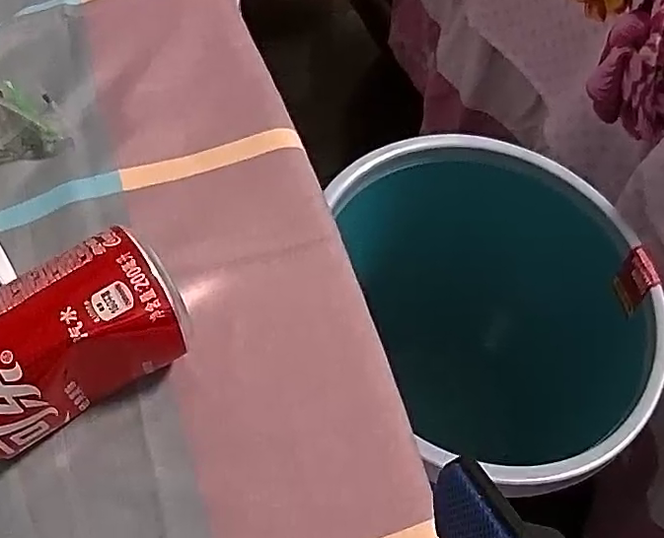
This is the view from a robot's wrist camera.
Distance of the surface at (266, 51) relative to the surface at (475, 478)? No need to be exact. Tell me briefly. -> Looks like 121 cm.
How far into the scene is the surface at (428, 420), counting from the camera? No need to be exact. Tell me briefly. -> 50 cm, roughly.
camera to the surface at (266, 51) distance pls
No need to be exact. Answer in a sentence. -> I'd say 120 cm.
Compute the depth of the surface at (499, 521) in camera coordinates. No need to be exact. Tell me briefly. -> 9 cm, roughly.
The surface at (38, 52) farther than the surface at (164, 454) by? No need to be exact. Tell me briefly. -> Approximately 14 cm.
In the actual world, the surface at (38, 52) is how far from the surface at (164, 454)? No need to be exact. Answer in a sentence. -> It's about 29 cm.
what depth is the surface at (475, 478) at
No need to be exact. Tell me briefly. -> Close to 10 cm.
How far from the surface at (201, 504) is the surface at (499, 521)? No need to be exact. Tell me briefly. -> Around 15 cm, point to point.
